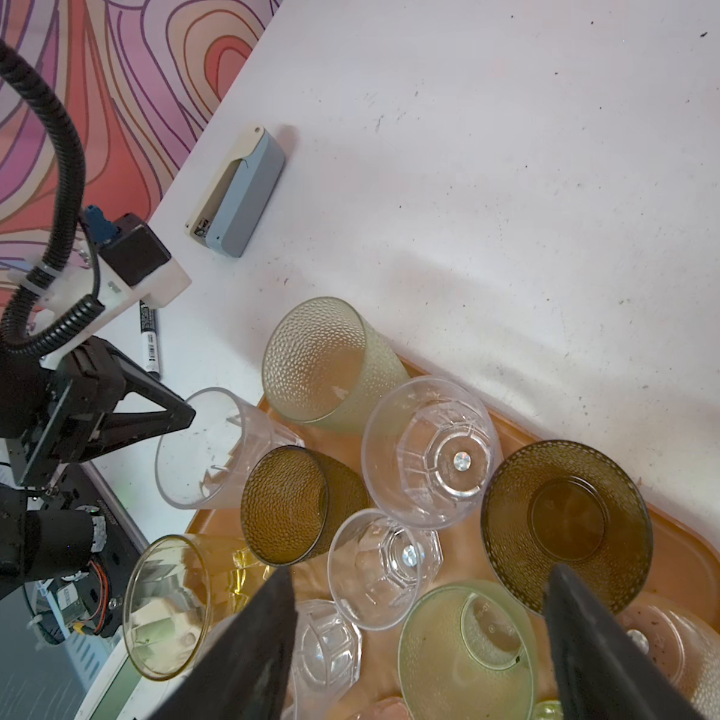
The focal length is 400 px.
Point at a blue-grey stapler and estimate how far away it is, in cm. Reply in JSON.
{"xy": [230, 208], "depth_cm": 46.7}
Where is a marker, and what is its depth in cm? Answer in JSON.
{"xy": [150, 348], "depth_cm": 48.8}
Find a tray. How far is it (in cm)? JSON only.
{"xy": [690, 576], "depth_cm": 24.3}
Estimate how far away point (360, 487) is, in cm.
31.0
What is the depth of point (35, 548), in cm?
38.0
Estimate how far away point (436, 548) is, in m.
0.29
